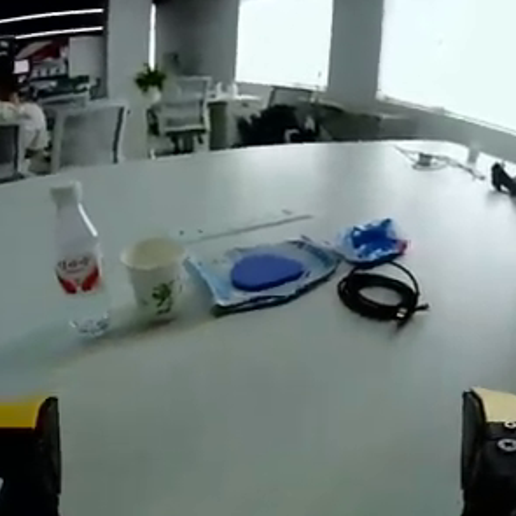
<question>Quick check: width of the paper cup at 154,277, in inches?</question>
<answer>2.4 inches</answer>
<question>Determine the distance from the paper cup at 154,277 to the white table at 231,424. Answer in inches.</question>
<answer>6.9 inches</answer>
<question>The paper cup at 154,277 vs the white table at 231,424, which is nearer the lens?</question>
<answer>The white table</answer>
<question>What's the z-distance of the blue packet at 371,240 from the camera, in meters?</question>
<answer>0.612 meters</answer>
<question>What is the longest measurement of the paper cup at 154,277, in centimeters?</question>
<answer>8.9 centimeters</answer>
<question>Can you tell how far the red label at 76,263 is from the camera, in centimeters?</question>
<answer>34.4 centimeters</answer>
